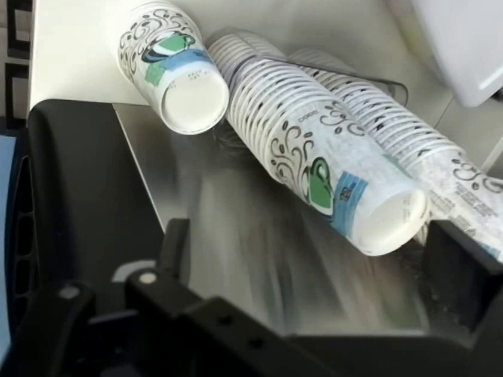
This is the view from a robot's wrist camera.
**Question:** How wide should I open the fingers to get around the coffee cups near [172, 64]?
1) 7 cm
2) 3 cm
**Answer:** 1)

